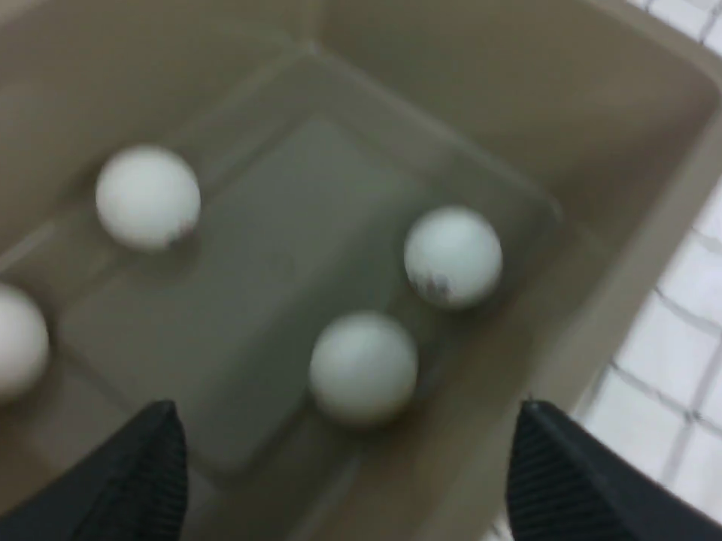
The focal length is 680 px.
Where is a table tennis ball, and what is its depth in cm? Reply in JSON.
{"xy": [146, 196], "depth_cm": 27.3}
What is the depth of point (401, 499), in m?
0.194
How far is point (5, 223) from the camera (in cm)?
28.0
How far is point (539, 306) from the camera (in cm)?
24.3
